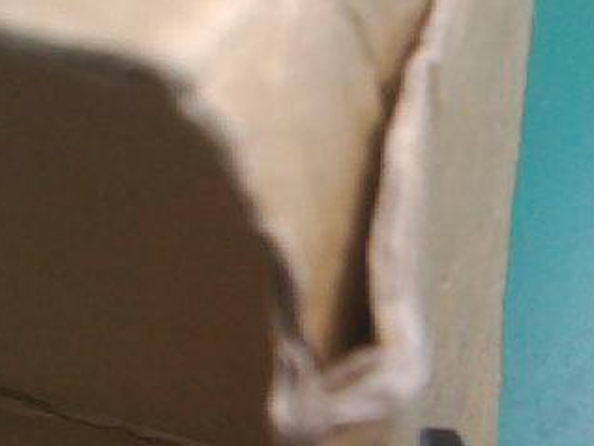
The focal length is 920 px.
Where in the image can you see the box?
(6,222)

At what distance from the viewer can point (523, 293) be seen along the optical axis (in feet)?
0.887

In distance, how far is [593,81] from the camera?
0.313 meters

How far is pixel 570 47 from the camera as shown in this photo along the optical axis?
1.060ft

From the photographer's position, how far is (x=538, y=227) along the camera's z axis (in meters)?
0.283

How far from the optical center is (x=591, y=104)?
0.308 meters

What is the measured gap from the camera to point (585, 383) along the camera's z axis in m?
0.251

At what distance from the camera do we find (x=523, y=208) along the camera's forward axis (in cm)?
28.8
